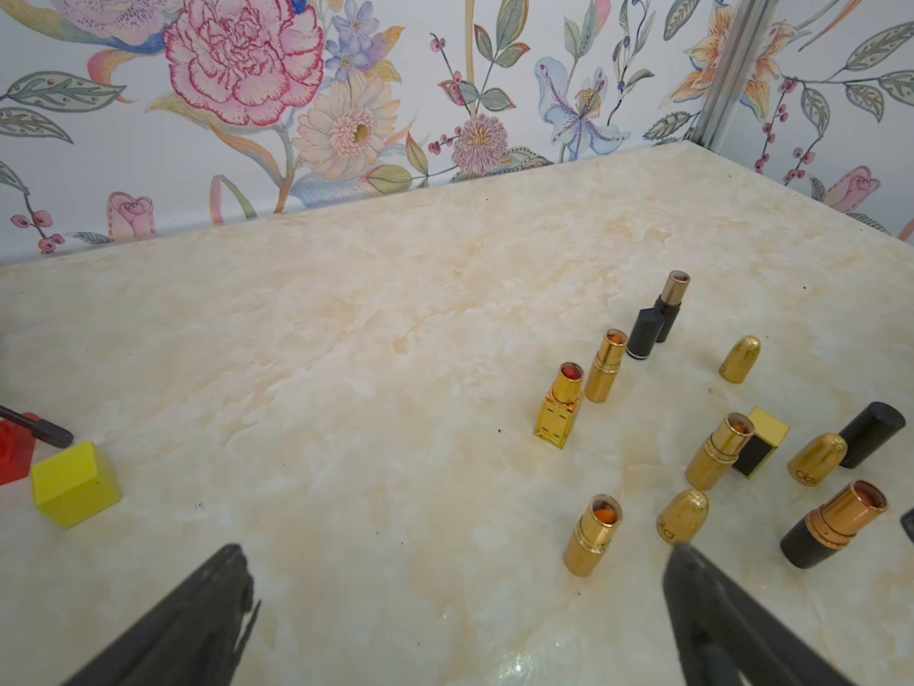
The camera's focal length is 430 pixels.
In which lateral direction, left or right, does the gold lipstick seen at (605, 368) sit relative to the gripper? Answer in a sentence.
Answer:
Relative to the gripper, the gold lipstick seen at (605, 368) is on the right.
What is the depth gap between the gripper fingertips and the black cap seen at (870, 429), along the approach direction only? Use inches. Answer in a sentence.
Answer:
Along the gripper's pointing direction, the black cap seen at (870, 429) lies ahead of the fingertips by 6.5 inches.
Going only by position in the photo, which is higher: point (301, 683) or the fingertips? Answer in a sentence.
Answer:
In the photo, the fingertips appear higher than point (301, 683).
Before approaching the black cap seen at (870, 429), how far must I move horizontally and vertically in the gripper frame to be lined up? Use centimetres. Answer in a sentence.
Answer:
To line the gripper up with the black cap seen at (870, 429) in its own frame, it should move 27.9 centimetres right and 9.9 centimetres down.
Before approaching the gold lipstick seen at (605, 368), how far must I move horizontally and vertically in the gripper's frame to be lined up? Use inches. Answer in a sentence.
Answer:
Aligning the claw with the gold lipstick seen at (605, 368) in the end effector's frame takes 4.3 inches right and 3.2 inches down.
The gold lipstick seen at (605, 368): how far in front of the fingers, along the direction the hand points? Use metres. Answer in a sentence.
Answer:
Projected onto the approach axis, the distance from the fingertips to the gold lipstick seen at (605, 368) comes to 0.209 metres.
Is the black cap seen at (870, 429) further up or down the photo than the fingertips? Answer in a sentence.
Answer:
The black cap seen at (870, 429) is further up in the photo.
